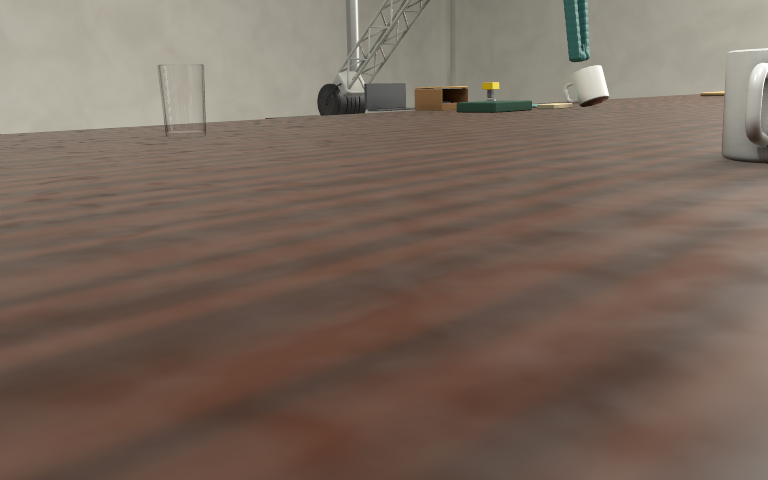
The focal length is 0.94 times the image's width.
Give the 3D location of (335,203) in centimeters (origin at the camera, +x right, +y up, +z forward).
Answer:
(-2.9, 2.2, 43.2)

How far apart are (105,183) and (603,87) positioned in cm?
177.2

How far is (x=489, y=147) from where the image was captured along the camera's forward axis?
80.0 centimetres

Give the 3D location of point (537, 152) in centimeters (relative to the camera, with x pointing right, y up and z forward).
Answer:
(15.5, 8.8, 72.9)

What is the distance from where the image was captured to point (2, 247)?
1.070 ft

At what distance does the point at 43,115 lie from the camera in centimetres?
464.7

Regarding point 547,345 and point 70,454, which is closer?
point 70,454

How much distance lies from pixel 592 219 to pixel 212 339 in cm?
22.7

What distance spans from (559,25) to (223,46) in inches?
126.94

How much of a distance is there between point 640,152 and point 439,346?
0.579 m

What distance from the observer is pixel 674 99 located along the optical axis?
9.155 ft

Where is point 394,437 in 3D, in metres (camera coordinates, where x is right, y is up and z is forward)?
(0.002, -0.039, 0.142)

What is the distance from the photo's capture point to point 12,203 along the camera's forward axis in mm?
458

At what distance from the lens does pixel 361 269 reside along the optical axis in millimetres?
273

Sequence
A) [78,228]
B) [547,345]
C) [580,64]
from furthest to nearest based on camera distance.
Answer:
[580,64], [78,228], [547,345]

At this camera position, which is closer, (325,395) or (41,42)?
(325,395)

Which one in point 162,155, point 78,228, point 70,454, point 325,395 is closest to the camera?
point 70,454

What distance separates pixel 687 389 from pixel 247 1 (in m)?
5.989

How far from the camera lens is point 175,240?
13.14 inches

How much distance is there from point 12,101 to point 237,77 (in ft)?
5.714

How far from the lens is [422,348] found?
0.622 feet

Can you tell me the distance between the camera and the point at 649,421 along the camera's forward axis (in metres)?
0.146

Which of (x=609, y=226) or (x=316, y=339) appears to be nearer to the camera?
(x=316, y=339)
